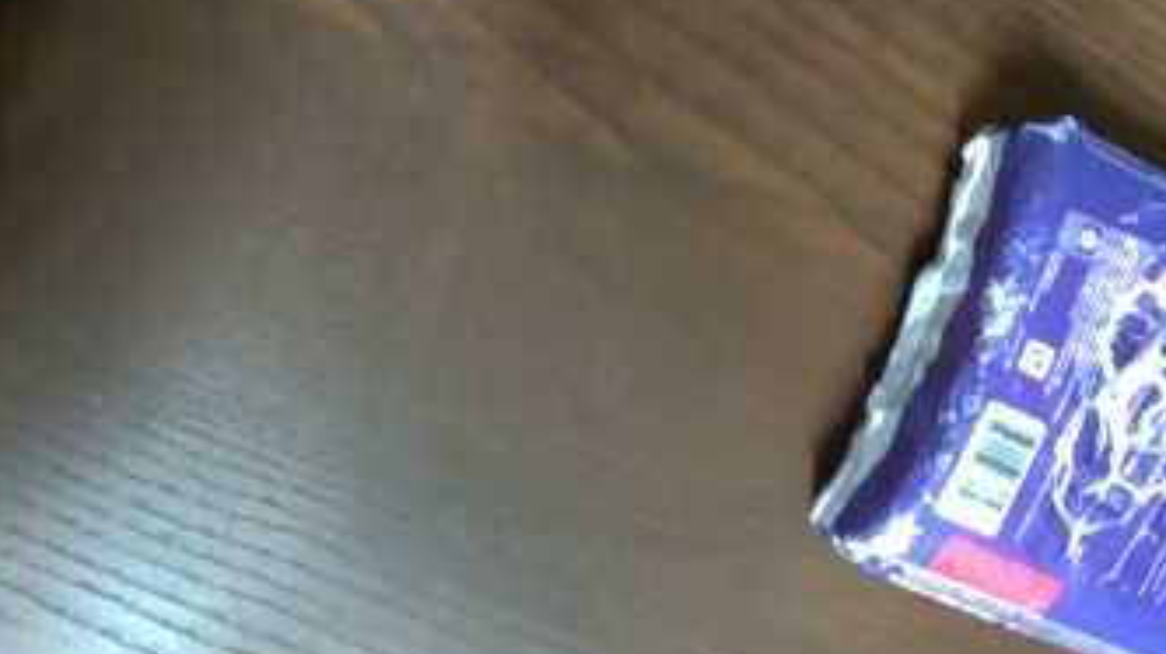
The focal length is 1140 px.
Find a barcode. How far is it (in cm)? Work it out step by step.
Position in the image: (989, 473)
Opposite edges: (963, 527), (1019, 414)
Size in the image = sqrt((1019 - 963)^2 + (527 - 414)^2) = 126 px
True size: about 3.3 cm
Depth = focal length * true size / size in the image = 1140 * 3.3 / 126 = 29.9 cm
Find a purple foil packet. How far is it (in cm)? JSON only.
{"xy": [1136, 347], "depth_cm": 30.0}
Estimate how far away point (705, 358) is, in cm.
33.2
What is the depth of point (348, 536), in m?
0.315
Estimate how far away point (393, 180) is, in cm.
30.5
